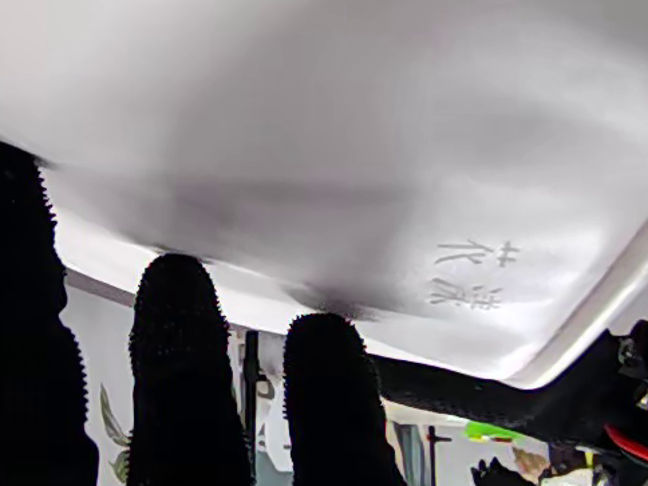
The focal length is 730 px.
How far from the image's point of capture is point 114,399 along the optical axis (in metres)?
0.89

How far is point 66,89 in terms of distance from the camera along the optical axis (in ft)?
0.33

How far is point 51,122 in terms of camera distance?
107mm

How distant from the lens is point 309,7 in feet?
0.26

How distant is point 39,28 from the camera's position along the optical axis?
0.09 metres

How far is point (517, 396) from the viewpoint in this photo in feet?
0.91
